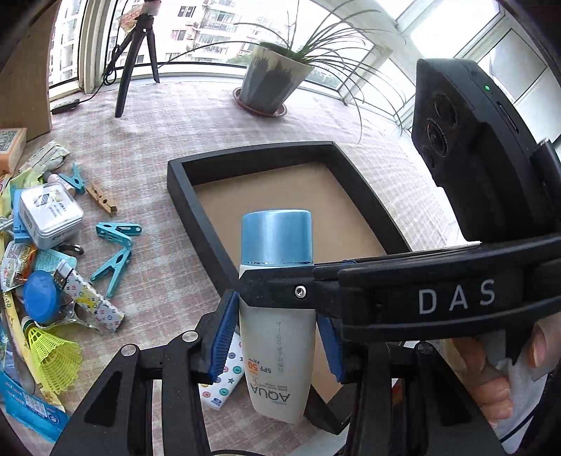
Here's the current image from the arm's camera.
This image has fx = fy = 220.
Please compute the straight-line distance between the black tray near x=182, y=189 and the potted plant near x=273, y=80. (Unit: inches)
Approx. 11.4 inches
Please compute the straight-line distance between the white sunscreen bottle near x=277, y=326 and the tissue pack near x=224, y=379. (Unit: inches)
Approx. 3.8 inches
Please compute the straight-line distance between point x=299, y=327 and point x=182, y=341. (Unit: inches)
Approx. 2.4 inches
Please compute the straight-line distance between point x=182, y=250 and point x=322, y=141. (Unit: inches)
Approx. 11.9 inches
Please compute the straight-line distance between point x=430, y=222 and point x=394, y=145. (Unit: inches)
Approx. 15.8 inches
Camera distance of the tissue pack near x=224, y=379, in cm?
Approx. 15.2 centimeters
